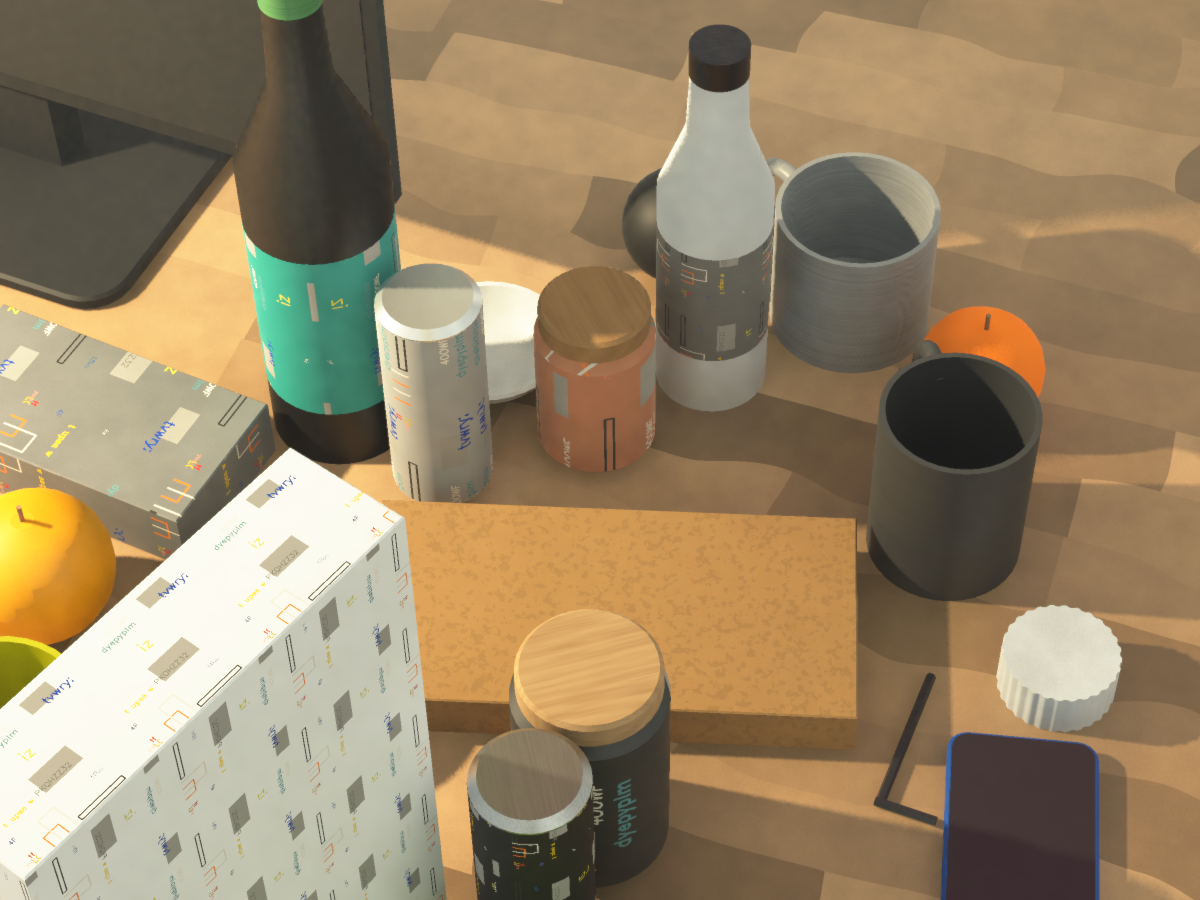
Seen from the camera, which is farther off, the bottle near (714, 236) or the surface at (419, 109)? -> the surface at (419, 109)
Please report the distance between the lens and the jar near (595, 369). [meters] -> 1.31 meters
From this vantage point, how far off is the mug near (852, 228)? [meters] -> 1.46 meters
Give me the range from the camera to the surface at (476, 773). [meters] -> 1.10 meters
